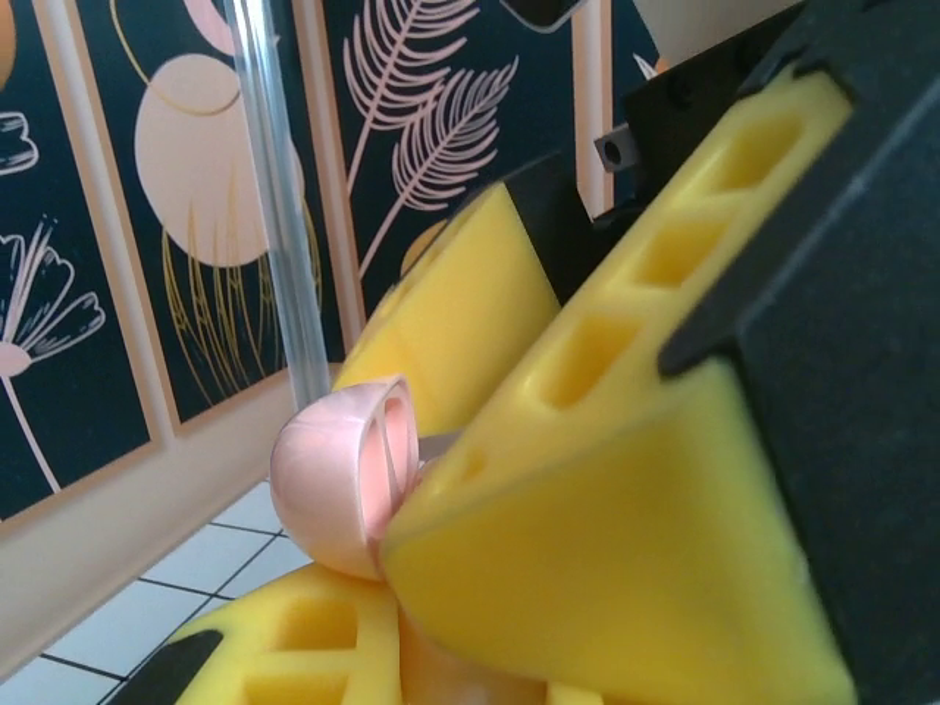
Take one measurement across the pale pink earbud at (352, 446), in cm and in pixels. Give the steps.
Physical size ≈ 2.5 cm
Edges: (310, 555), (377, 383)
Size in the image = √((377 − 310)² + (555 − 383)²) = 185 px
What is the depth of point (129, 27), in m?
0.602
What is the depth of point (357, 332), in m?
0.851
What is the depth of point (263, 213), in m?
0.802
